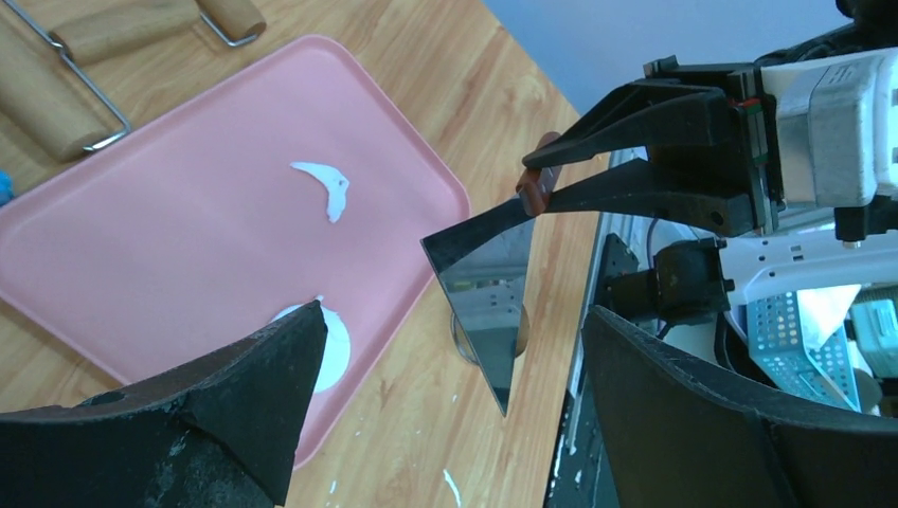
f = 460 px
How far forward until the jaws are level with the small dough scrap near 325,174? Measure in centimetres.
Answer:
20.8 cm
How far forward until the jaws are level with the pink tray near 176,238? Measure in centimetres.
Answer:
11.2 cm
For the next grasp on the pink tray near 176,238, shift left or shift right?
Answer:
left
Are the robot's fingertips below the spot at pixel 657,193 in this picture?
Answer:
yes
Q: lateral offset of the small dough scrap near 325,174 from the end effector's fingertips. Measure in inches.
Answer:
4.2 in left
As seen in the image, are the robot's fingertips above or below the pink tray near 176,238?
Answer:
below
